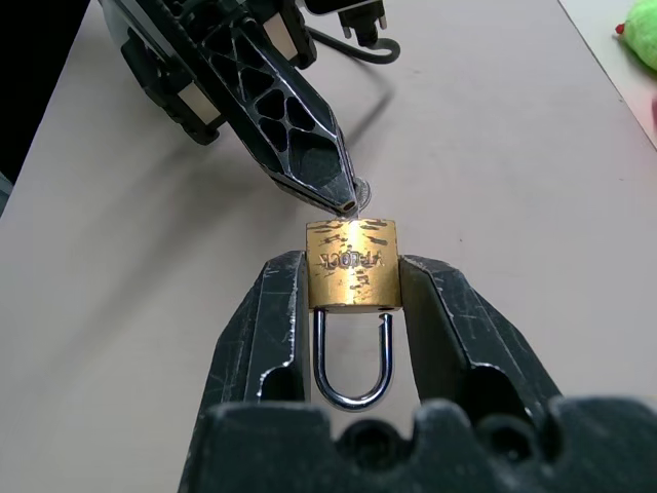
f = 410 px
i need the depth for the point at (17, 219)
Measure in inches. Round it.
7
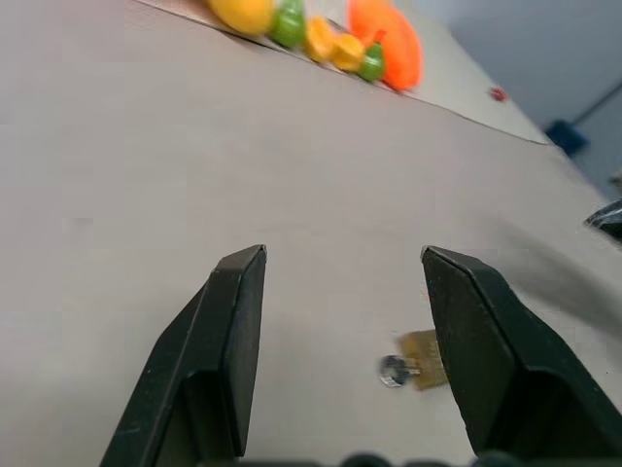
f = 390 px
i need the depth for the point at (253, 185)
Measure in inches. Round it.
8
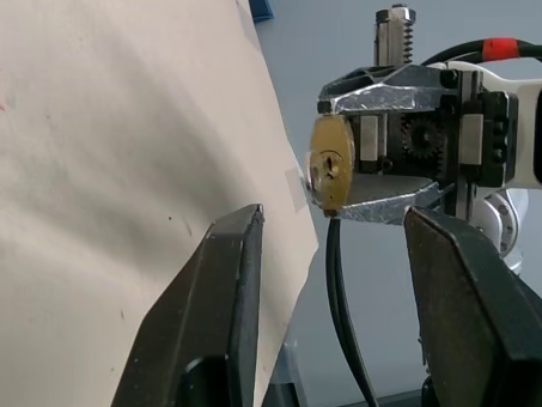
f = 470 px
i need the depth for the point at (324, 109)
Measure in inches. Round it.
5
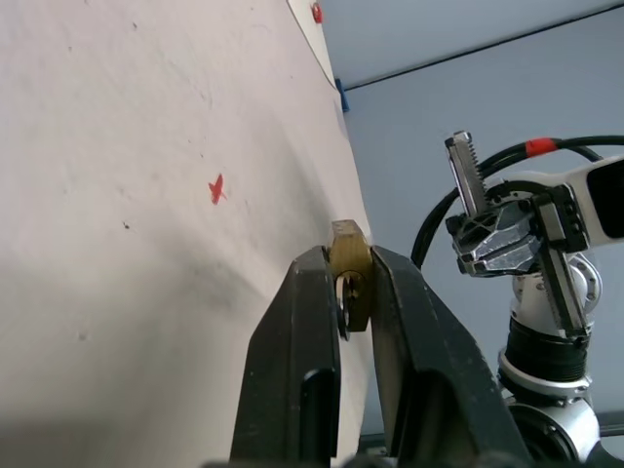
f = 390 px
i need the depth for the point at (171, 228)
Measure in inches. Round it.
4
